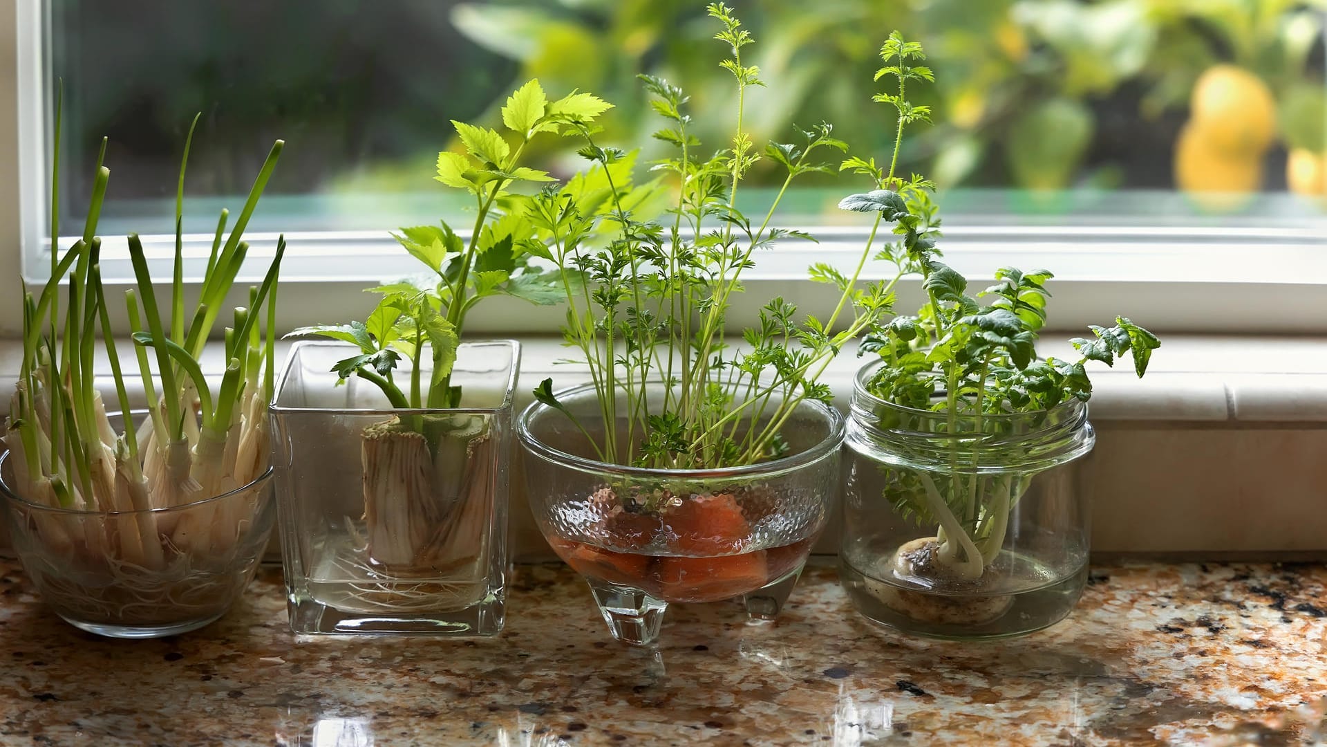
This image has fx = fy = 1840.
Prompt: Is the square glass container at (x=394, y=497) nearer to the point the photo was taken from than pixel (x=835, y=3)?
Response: Yes

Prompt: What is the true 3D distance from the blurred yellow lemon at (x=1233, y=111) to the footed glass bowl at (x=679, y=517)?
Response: 18.6 inches

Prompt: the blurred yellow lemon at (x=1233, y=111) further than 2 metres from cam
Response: No

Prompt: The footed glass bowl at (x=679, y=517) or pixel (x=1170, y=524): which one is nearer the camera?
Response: The footed glass bowl at (x=679, y=517)

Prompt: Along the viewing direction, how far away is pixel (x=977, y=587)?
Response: 32.2 inches

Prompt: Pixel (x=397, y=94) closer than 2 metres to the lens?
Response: Yes

